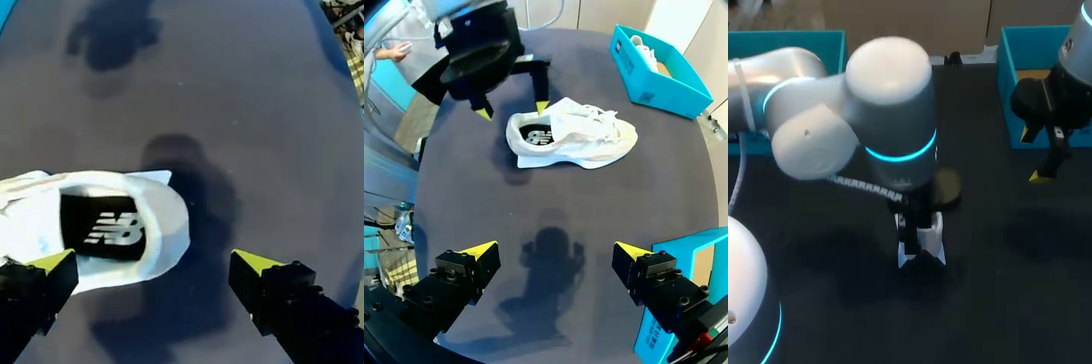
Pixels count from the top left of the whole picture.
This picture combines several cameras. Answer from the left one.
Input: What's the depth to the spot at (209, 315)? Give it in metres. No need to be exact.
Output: 0.23 m
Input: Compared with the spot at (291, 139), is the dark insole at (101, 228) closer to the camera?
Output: yes
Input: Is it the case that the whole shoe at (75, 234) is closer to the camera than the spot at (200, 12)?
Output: yes
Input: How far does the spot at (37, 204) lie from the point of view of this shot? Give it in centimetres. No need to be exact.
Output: 13 cm
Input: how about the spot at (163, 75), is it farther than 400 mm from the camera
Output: no
